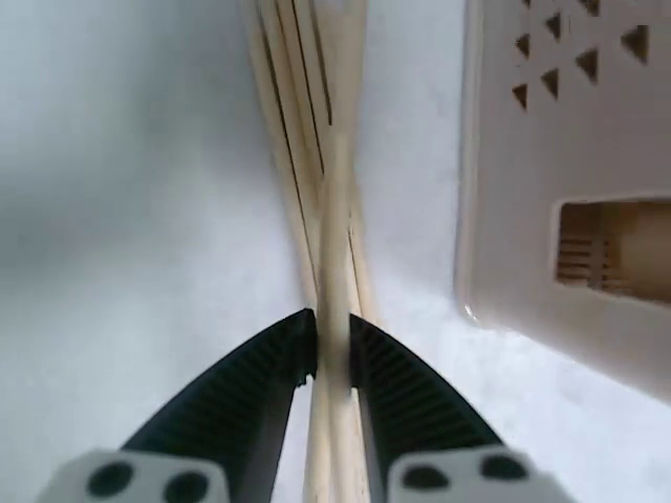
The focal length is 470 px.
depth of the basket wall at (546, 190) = 5.7 in
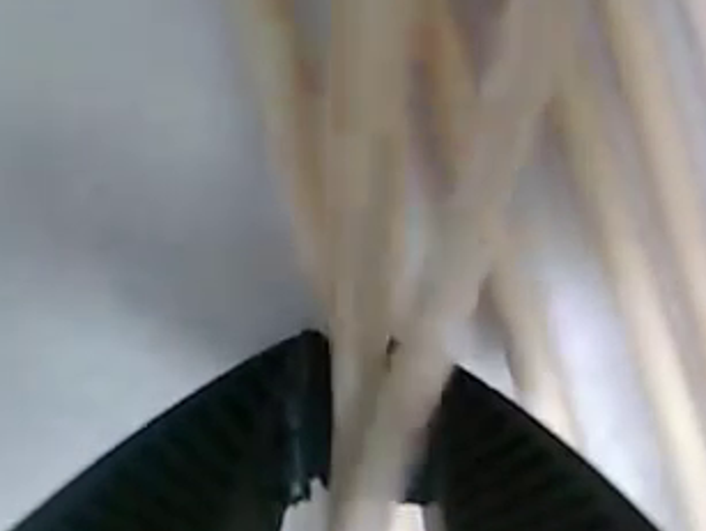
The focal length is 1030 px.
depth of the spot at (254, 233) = 4.8 in
